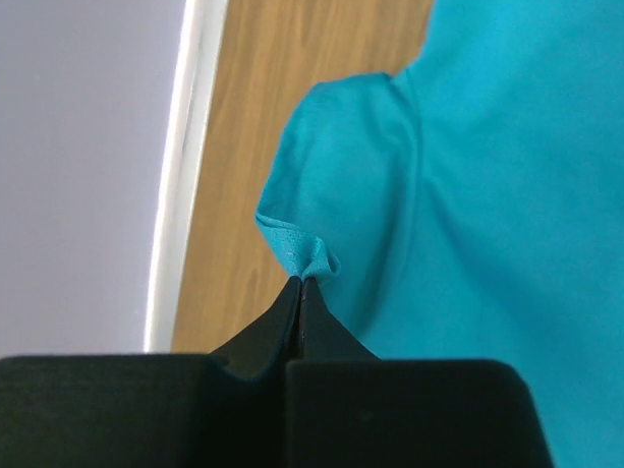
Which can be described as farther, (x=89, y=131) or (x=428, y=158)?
(x=89, y=131)

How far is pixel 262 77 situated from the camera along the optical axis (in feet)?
0.847

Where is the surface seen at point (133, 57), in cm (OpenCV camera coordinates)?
(-12.7, -12.6, 28.4)

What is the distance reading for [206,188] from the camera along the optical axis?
299 mm

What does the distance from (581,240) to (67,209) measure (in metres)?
0.322

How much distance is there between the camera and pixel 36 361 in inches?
1.35

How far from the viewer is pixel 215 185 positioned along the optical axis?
0.293 metres

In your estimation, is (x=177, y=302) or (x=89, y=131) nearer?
(x=89, y=131)

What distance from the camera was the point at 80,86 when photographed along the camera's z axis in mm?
269

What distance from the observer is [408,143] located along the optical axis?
8.17 inches

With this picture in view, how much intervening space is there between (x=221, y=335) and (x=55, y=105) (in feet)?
0.643

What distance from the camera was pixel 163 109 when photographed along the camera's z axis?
0.312m

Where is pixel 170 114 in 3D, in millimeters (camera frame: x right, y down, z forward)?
(-112, -95, 317)

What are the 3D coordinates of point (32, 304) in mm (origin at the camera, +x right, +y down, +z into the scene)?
(-214, 54, 305)

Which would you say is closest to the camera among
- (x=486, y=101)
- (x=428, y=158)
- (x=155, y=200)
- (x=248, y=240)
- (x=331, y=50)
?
(x=486, y=101)

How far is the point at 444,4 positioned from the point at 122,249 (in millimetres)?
294

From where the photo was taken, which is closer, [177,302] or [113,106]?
[113,106]

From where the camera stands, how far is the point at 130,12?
0.895ft

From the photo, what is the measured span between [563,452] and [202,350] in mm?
252

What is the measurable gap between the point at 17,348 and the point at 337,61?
322mm

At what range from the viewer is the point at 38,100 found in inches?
10.06

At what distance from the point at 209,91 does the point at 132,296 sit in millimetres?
195

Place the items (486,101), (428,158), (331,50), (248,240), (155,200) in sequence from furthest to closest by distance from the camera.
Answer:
(155,200), (248,240), (331,50), (428,158), (486,101)
